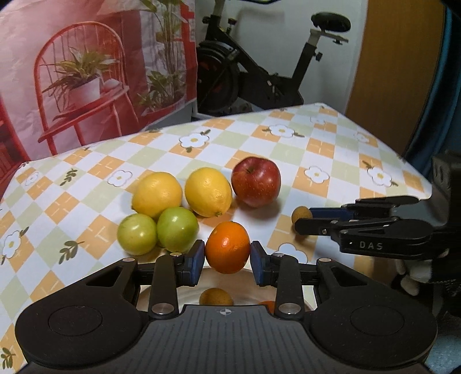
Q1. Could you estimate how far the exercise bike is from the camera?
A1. about 121.1 centimetres

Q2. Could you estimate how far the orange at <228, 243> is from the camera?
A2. about 14.8 centimetres

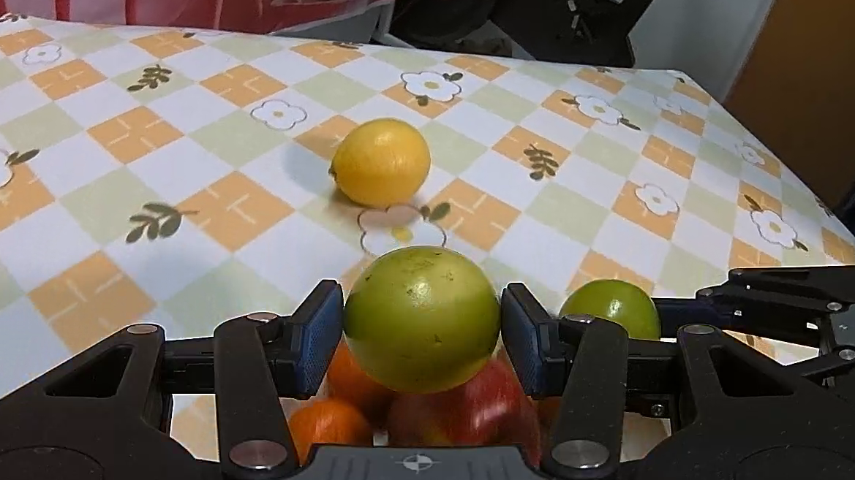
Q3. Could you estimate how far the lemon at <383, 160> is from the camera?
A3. about 33.0 centimetres

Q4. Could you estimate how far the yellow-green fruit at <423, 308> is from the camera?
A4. about 13.8 centimetres

